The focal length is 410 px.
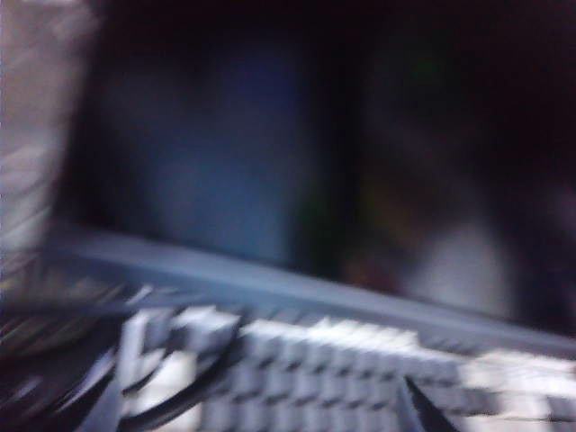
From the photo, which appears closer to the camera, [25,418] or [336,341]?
[25,418]

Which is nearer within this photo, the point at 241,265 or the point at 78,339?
the point at 241,265

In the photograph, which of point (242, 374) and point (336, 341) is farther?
point (336, 341)

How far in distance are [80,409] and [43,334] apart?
0.423 feet

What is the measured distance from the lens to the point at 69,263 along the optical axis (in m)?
0.083

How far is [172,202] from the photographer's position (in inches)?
2.95

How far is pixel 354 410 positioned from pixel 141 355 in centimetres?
13.4

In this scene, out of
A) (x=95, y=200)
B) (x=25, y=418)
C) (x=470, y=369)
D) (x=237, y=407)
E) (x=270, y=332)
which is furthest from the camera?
(x=470, y=369)

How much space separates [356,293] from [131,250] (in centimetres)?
5.6

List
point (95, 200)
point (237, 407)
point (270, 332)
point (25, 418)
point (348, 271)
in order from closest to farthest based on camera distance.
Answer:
point (95, 200)
point (348, 271)
point (25, 418)
point (237, 407)
point (270, 332)

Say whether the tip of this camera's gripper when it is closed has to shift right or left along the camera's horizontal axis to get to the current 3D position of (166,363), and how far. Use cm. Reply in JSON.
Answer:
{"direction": "left", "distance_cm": 5.8}

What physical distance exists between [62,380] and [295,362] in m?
0.125

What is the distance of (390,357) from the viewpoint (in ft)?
0.970

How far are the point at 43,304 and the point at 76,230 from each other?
0.354ft

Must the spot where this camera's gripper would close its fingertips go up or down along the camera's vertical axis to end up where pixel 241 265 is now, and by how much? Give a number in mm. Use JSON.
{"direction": "up", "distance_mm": 27}

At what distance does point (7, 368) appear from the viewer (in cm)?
18.1

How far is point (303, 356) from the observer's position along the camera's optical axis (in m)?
0.257

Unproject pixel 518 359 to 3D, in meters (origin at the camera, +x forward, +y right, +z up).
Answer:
(0.385, 0.209, -0.134)

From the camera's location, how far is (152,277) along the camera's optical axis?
0.090 m

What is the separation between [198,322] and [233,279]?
5.98 inches

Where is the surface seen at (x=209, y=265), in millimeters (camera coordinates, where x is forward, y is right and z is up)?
(89, -19, -10)

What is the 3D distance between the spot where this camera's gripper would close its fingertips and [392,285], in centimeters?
4.2

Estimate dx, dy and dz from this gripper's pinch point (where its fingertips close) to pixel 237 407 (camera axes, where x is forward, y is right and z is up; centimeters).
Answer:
(12.4, -2.2, -6.4)

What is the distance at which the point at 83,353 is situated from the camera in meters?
0.200

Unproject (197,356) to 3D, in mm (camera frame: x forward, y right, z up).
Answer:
(222, -53, -76)

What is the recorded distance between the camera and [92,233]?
78 mm

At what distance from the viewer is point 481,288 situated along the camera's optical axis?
116 mm
